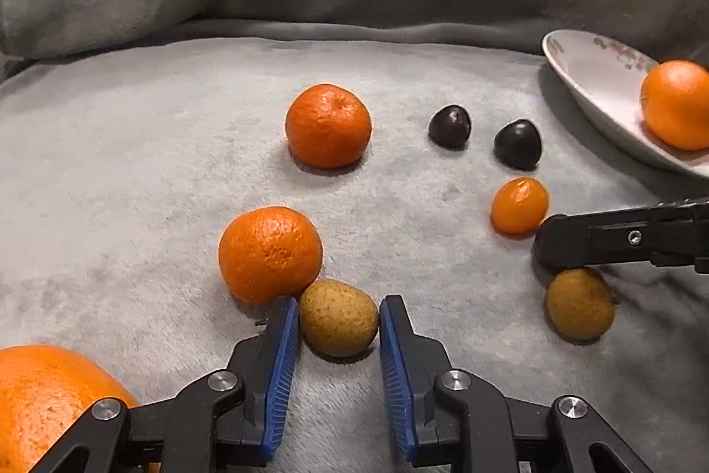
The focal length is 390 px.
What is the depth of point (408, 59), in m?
0.258
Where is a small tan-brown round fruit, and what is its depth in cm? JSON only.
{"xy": [338, 320], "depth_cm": 11.4}
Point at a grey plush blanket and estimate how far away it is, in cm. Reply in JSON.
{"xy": [93, 179], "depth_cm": 17.5}
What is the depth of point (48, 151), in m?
0.190
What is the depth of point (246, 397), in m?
0.075
